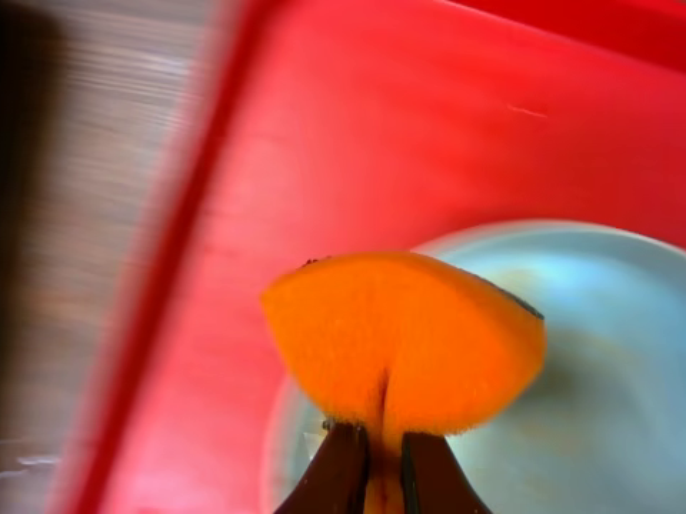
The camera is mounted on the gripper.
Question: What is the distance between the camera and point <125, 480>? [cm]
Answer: 19.5 cm

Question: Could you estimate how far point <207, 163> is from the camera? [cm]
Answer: 19.0 cm

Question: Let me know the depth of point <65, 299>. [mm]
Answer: 204 mm

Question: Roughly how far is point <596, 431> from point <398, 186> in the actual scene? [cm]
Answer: 11.6 cm

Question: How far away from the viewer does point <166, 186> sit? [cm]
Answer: 19.6 cm

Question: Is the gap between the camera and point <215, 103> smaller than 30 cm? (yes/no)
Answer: yes

